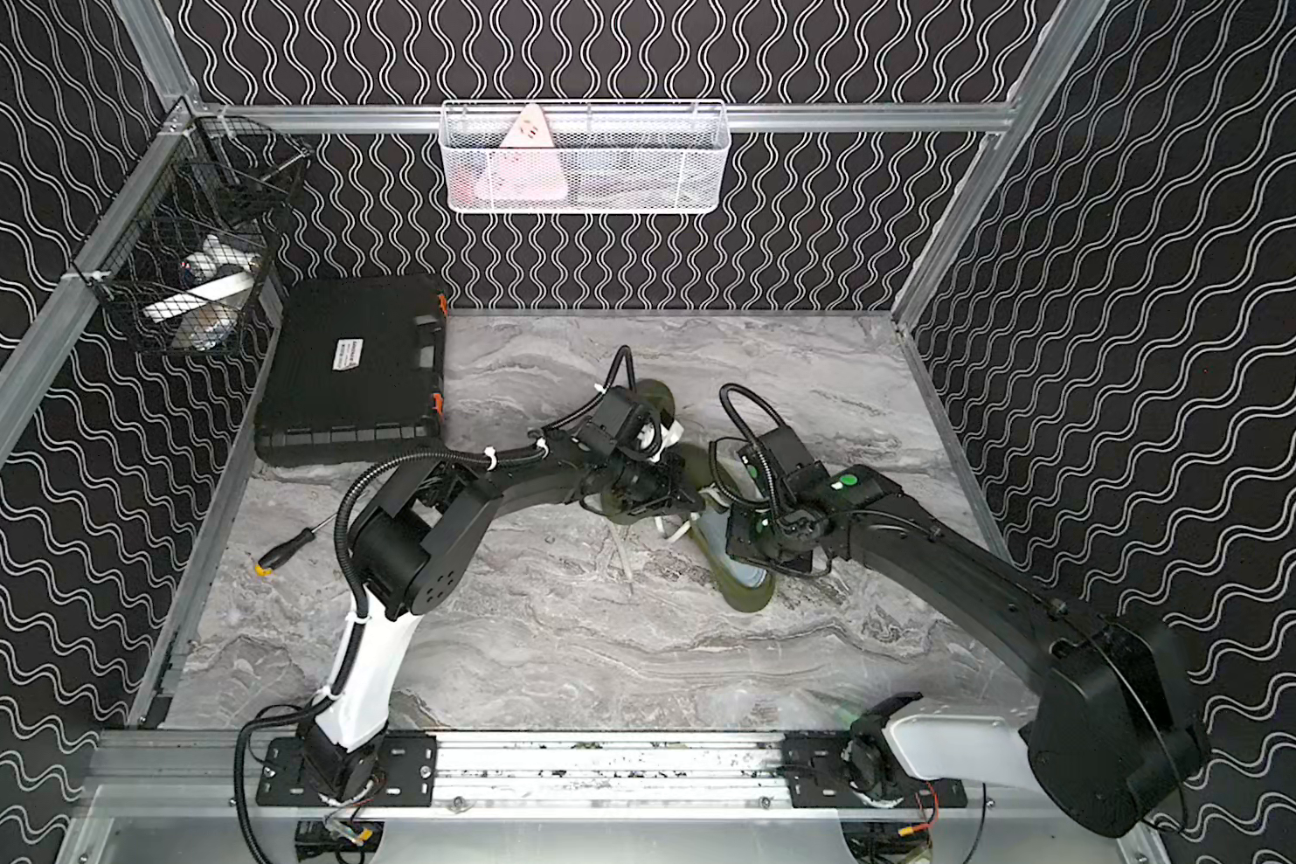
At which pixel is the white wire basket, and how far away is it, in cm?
(484, 175), 89.7 cm
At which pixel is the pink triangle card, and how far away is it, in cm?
(521, 169), 88.4 cm
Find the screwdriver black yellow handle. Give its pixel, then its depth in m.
(265, 568), 0.903 m
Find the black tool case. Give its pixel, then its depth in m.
(358, 369), 1.059 m
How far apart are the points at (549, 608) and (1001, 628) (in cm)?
54.7
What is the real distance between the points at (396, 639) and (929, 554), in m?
0.461
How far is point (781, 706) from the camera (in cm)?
81.0
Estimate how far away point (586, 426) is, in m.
0.802
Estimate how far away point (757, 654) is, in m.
0.851
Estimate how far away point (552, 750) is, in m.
0.786
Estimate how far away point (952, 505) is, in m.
0.980
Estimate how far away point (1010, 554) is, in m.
0.984
